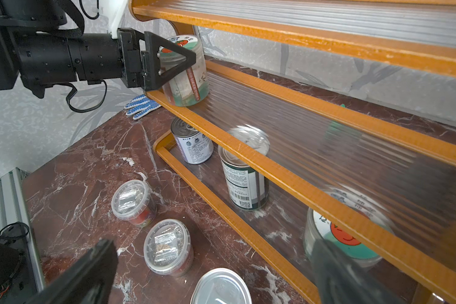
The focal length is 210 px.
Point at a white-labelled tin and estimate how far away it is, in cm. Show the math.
Location: (196, 145)
Edge pixels: (171, 132), (209, 157)
Span in pixels = sqrt((209 - 171)^2 + (157 - 132)^2) = 45 px
Physical span: about 9.8 cm
Depth = focal length * physical span / span in pixels = 210 * 9.8 / 45 = 45.7 cm
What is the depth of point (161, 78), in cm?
27.9
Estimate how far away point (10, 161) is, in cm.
59.5
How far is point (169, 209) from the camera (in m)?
0.416
